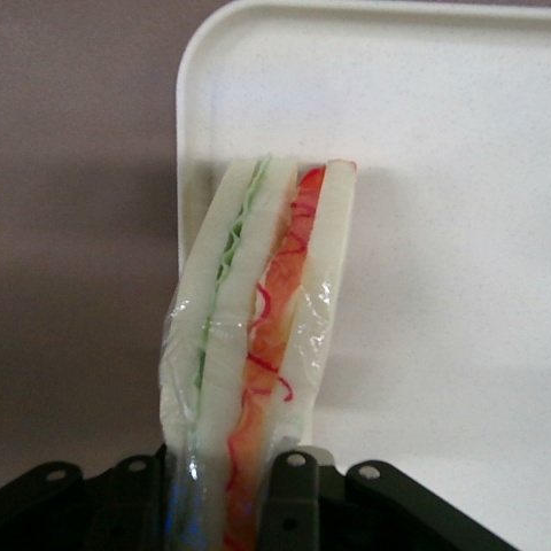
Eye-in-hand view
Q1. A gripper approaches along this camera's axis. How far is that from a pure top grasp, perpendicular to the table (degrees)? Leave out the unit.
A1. 21

